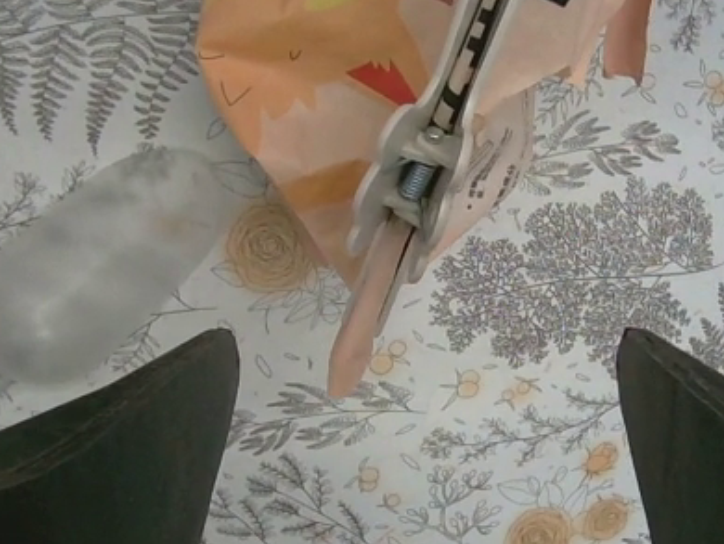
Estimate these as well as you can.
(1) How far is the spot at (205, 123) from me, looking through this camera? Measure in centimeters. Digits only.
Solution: 31.4
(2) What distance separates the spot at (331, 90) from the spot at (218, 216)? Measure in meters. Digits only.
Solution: 0.117
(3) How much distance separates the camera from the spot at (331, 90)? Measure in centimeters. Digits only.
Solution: 22.5
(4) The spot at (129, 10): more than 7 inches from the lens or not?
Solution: Yes.
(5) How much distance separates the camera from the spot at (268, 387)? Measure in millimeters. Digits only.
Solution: 350
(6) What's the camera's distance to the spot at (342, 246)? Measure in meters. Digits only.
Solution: 0.242
